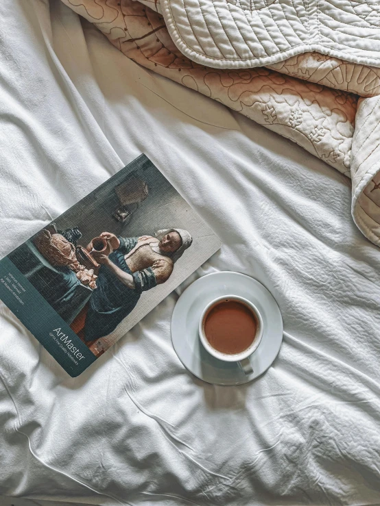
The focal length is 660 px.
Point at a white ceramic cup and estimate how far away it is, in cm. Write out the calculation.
Pixel: (234, 356)
Endpoints: (219, 297), (247, 374)
Apparent size = √((247 − 219)² + (374 − 297)²) = 82 px
Actual size ≈ 9.6 cm
Depth = focal length × actual size / apparent size = 660 × 9.6 / 82 = 77.3 cm
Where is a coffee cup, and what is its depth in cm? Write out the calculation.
Pixel: (231, 330)
Endpoints: (220, 296), (247, 374)
Apparent size = √((247 − 220)² + (374 − 296)²) = 83 px
Actual size ≈ 9.8 cm
Depth = focal length × actual size / apparent size = 660 × 9.8 / 83 = 77.9 cm
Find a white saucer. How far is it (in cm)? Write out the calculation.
Pixel: (191, 327)
Endpoints: (200, 378), (248, 276)
Apparent size = √((248 − 200)² + (378 − 276)²) = 113 px
Actual size ≈ 13.5 cm
Depth = focal length × actual size / apparent size = 660 × 13.5 / 113 = 78.8 cm
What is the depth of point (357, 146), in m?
0.777
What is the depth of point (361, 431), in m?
0.747
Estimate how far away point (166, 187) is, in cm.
80.9
